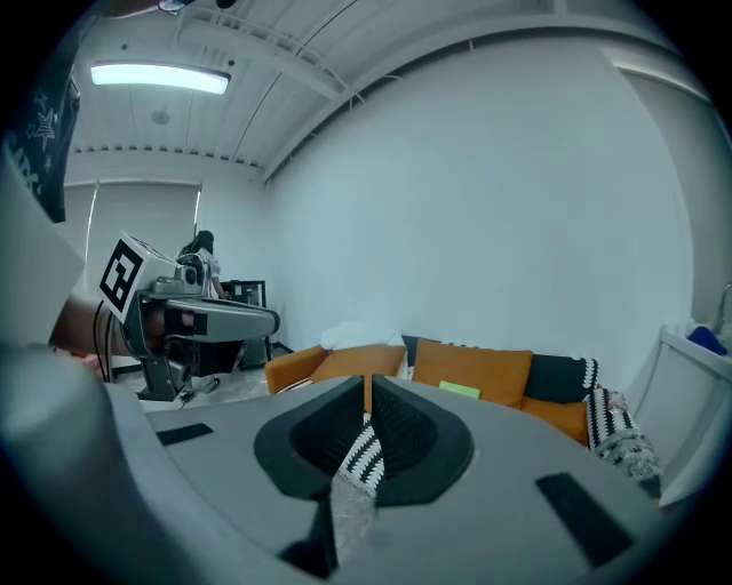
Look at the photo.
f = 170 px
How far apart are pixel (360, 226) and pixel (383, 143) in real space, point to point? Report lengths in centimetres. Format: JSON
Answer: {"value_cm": 65.3}
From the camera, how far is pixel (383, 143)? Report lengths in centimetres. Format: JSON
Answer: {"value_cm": 103.0}
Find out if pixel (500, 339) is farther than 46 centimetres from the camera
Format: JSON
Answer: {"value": true}
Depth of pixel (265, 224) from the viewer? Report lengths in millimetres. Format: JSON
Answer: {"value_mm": 2346}
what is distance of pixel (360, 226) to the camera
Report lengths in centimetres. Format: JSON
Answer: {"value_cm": 122.3}
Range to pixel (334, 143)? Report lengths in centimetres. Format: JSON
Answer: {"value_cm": 134.1}
